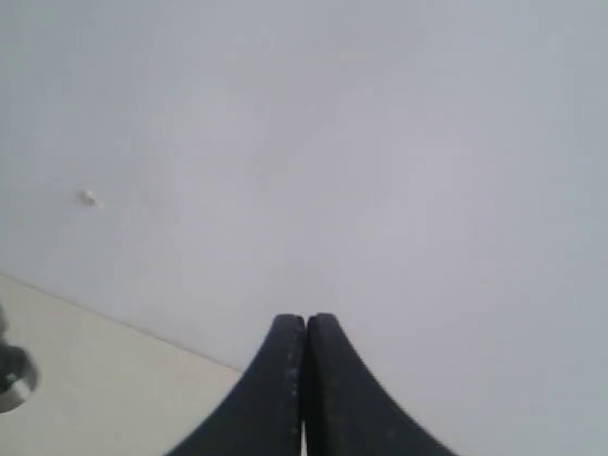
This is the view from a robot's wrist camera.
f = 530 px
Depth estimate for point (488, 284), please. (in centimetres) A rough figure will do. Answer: 43 centimetres, roughly.
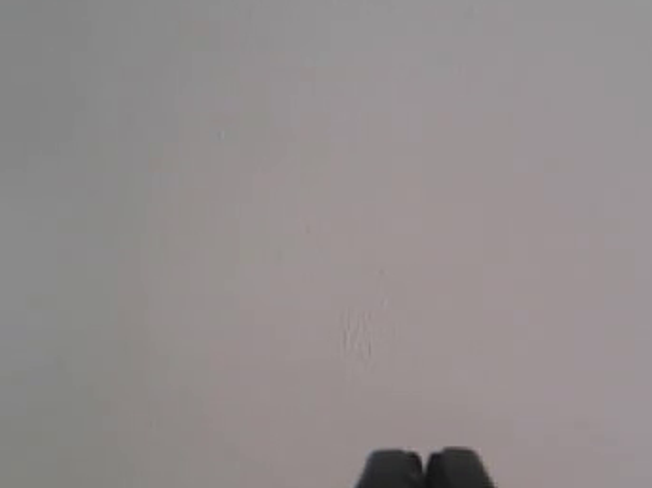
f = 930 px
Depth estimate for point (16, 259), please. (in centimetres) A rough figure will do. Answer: 50 centimetres, roughly.
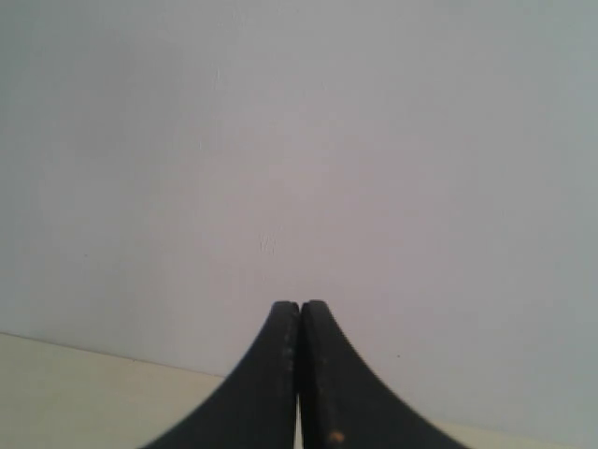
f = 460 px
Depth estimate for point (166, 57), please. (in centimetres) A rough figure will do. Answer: 42 centimetres, roughly.
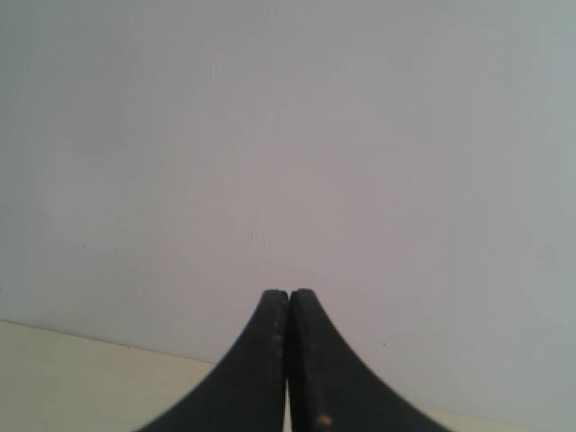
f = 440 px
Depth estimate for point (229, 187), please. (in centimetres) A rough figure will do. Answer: 46 centimetres, roughly.
